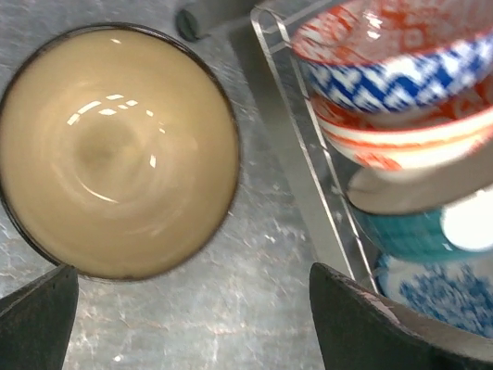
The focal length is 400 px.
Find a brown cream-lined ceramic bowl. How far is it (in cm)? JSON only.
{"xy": [116, 138], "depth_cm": 23.5}
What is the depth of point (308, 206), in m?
0.268
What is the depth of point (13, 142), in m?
0.183
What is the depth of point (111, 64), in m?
0.201
